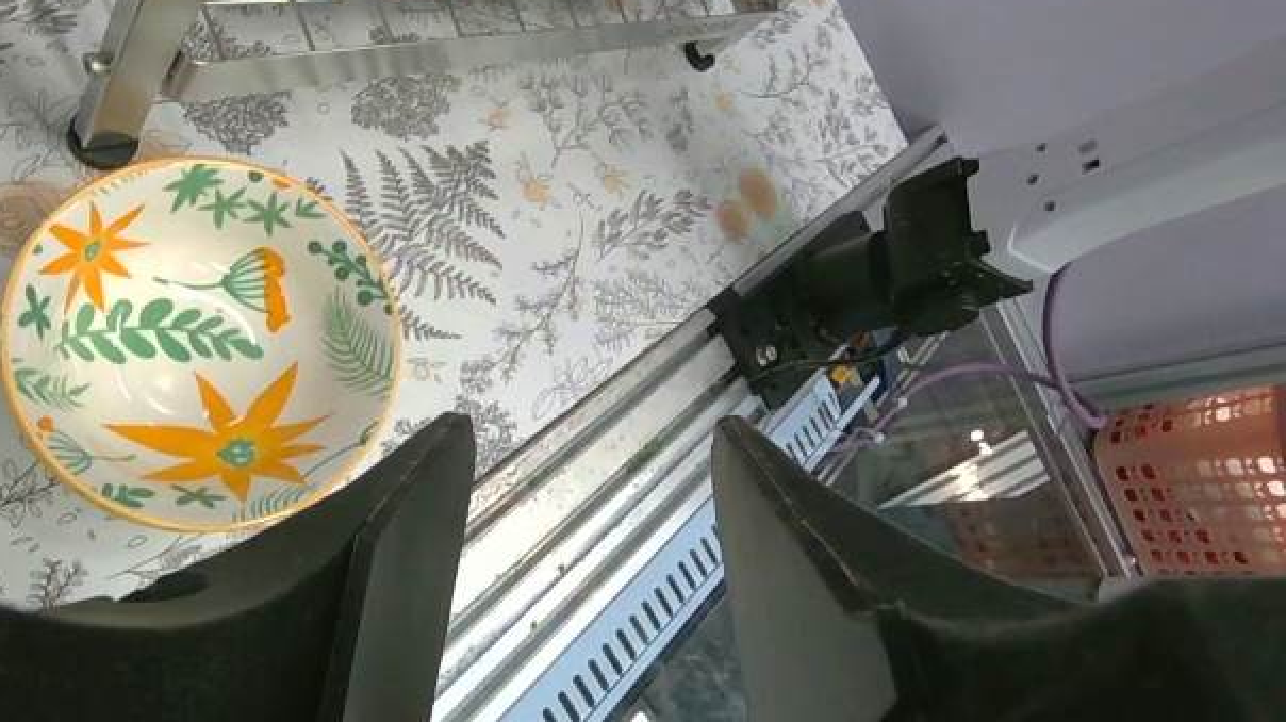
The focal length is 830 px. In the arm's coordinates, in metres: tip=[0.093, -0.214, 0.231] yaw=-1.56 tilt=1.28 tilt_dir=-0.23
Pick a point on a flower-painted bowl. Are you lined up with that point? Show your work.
Flower-painted bowl: at (201, 348)
Spot straight below the gripper: (235, 519)
Error right in the image ≈ -0.025 m
Error up in the image ≈ 0.059 m
Image right, in the arm's axes = (cos(yaw), sin(yaw)) = (cos(-1.56), sin(-1.56)) = (0.011, -1.000)
Image up, in the arm's axes = (-sin(yaw), cos(yaw)) = (1.000, 0.011)
Move = error right · image right + error up · image up = -0.025 · (0.011, -1.000) + 0.059 · (1.000, 0.011) = (0.059, 0.026) m
Goal = tip + move = (0.093, -0.214) + (0.059, 0.026) = (0.152, -0.188) m
Distance to move = √(0.059² + 0.026²) = 0.064 m
Lined up (within 0.02 m)? 0.064 ≥ 0.02, so no
